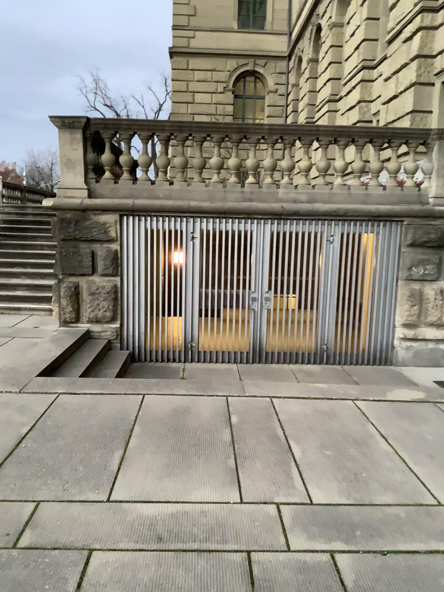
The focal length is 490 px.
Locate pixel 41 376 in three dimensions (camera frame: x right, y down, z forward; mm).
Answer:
(-1718, 837, 4707)

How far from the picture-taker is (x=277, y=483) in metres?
2.95

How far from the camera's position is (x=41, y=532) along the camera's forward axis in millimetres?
2420

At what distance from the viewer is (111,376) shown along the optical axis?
191 inches

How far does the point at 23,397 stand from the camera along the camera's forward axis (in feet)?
13.7

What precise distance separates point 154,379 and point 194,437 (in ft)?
4.68

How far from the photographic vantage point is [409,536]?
2486 mm

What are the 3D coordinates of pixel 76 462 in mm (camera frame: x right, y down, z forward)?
(-913, 1091, 3102)

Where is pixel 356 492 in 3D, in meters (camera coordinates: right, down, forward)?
(0.79, 1.19, 2.88)

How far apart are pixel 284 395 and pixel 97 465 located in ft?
6.40

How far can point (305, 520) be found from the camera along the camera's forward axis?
102 inches

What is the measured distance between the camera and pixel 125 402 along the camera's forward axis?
165 inches

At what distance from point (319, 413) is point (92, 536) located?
2.20 meters

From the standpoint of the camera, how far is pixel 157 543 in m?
2.38

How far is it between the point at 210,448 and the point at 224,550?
41.8 inches

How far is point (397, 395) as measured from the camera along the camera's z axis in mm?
4523
